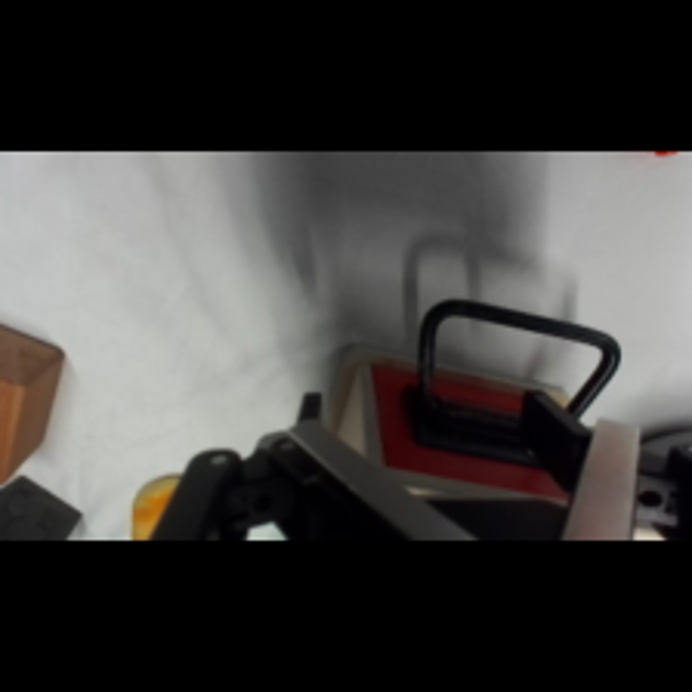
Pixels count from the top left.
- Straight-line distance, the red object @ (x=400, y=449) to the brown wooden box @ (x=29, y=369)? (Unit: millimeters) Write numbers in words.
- two hundred eight millimetres
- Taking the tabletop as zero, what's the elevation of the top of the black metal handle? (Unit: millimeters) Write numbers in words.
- fifty-seven millimetres
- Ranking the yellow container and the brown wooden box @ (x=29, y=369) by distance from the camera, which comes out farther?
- the yellow container
